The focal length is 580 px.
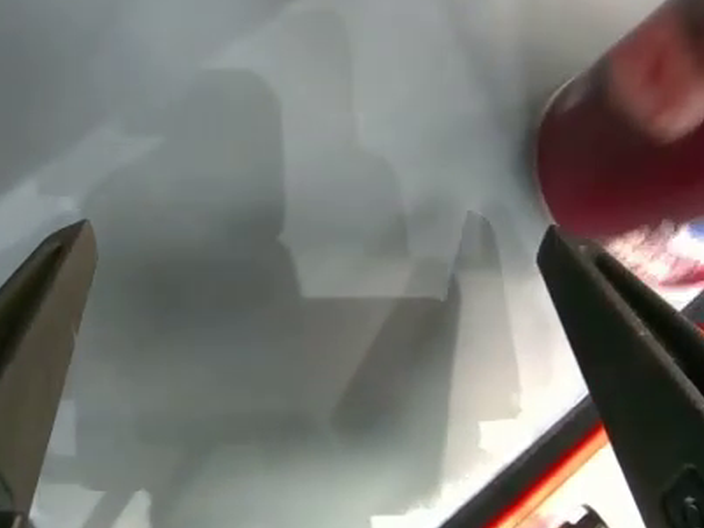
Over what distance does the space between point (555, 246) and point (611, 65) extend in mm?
41

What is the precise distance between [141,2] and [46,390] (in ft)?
0.406

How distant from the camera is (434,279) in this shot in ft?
0.526

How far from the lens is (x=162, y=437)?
0.467ft

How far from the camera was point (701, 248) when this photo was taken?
0.408ft

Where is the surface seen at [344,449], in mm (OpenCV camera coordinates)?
(-2, 48, 148)

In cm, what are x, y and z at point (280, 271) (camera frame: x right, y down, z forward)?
(-2.0, 0.2, 15.5)

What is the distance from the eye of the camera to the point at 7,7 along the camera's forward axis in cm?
16.0

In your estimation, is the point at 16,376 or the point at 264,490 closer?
the point at 16,376

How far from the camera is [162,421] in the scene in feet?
0.469

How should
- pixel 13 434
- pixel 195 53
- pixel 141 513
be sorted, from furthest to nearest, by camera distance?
1. pixel 195 53
2. pixel 141 513
3. pixel 13 434

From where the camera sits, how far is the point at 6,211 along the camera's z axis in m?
0.148

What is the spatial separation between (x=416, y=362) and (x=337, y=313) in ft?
0.080

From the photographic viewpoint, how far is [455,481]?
0.150m

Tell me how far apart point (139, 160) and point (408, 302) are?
3.32 inches

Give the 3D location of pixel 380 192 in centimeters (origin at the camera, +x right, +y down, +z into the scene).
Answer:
(0.7, -2.0, 16.4)

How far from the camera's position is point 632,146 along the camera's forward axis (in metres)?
0.124

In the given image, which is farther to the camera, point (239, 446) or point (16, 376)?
point (239, 446)

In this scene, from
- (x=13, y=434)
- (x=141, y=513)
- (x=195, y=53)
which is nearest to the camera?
(x=13, y=434)

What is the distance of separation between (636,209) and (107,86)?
139mm

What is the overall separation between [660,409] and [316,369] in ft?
0.266

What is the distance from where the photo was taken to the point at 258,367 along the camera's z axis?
149 mm

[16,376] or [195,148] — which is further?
[195,148]
